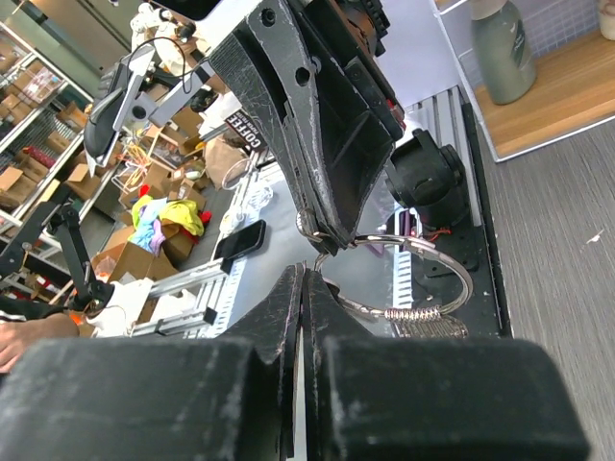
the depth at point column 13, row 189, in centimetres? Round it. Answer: 286
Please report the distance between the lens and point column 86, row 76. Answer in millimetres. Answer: 4179
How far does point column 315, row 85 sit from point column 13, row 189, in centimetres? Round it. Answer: 353
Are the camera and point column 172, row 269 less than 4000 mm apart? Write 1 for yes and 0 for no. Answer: 1
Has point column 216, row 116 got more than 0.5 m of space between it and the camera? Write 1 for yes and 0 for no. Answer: 1
